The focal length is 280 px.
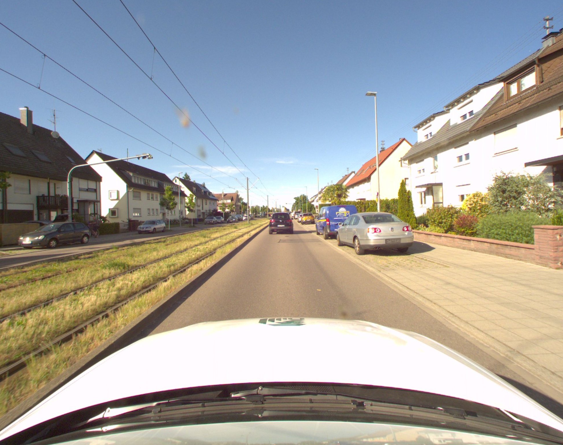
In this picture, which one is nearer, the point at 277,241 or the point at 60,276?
the point at 60,276

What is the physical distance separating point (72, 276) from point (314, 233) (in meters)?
15.5

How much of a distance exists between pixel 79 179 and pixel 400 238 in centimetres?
3505

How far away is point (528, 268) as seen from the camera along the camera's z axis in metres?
6.55

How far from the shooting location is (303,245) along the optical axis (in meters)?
13.2

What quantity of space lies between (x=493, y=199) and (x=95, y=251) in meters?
16.8

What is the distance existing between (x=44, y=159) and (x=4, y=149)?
11.2ft

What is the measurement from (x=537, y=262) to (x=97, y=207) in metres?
39.8

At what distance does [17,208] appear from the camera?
78.0 ft

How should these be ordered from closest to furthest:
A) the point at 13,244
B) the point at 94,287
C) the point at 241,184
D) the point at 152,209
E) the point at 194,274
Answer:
the point at 94,287 < the point at 194,274 < the point at 13,244 < the point at 241,184 < the point at 152,209

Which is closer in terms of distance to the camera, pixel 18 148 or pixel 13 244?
pixel 13 244

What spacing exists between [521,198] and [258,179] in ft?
116

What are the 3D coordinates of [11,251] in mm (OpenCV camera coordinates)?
(-14329, 1495, 14685)

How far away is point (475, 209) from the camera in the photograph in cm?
1373

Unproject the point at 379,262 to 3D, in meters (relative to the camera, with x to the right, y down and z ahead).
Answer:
(2.84, 1.16, 8.23)

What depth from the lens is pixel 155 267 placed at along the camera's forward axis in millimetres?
8074

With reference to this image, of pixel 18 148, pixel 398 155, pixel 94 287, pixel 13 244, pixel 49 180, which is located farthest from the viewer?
pixel 398 155

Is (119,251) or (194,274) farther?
(119,251)

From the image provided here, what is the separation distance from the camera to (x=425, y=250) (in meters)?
9.66

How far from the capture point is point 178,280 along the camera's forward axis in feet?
20.4

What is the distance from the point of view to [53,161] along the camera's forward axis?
1111 inches

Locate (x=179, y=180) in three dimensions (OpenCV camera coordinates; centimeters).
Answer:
(-2611, -1068, 7074)

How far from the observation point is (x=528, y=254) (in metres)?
7.22
